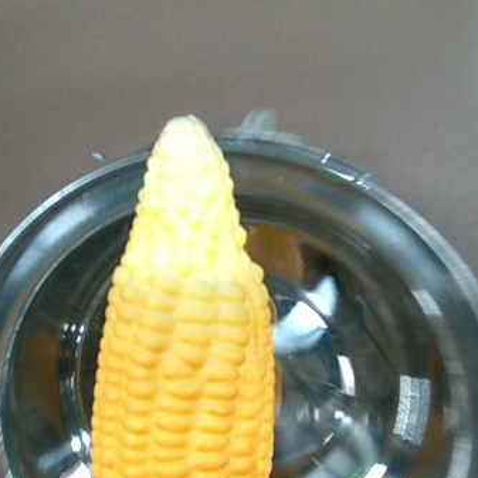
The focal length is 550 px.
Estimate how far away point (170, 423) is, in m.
0.120
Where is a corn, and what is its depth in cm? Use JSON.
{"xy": [186, 386], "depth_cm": 11.9}
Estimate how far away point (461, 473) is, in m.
0.225
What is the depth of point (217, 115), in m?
0.331
